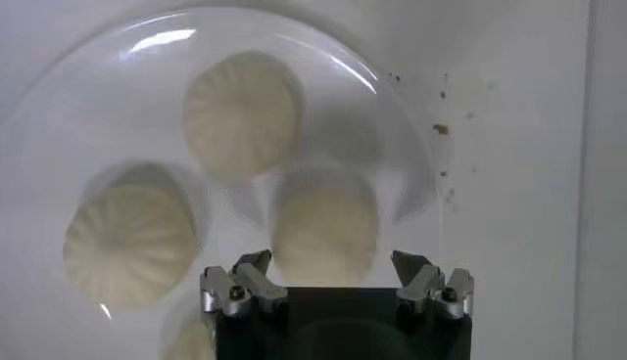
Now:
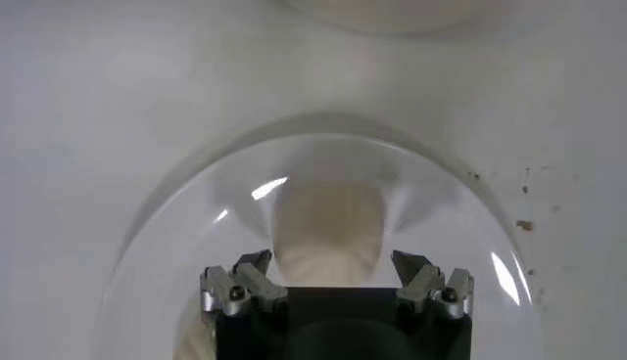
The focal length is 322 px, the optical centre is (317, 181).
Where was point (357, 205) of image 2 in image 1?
[272, 96]
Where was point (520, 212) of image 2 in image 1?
[437, 117]
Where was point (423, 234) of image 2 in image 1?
[340, 130]
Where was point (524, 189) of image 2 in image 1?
[442, 94]
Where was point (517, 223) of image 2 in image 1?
[434, 127]
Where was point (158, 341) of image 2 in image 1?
[52, 228]
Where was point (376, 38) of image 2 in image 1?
out of view
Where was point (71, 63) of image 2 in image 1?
out of view
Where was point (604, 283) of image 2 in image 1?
[508, 188]
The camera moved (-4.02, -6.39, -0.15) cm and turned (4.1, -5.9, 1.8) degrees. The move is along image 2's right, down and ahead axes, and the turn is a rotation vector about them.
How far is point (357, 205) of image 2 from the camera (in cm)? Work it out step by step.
Same point in image 1: (272, 96)
Lens distortion: small
Without the rotation = (272, 96) rotated by (-4.1, 5.9, -1.8) degrees = (304, 122)
Shift in y = 122 - 205 = -83 px
Pixels from centre = 122 - 181 = -59 px
Depth = (focal length * move down - pixels from centre * move ahead) / shift = (322 * (-6.39) - (-59) * (-0.15)) / (-83) = (-2057.58 - 8.85) / (-83) = -2066.43 / (-83) = 24.9 cm
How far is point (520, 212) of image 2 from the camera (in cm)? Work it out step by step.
Same point in image 1: (437, 117)
Lens distortion: small
Without the rotation = (437, 117) rotated by (-4.1, 5.9, -1.8) degrees = (473, 134)
Shift in y = 134 - 212 = -78 px
Pixels from centre = 134 - 181 = -47 px
Depth = (focal length * move down - pixels from centre * move ahead) / shift = (322 * (-6.39) - (-47) * (-0.15)) / (-78) = (-2057.58 - 7.05) / (-78) = -2064.63 / (-78) = 26.5 cm
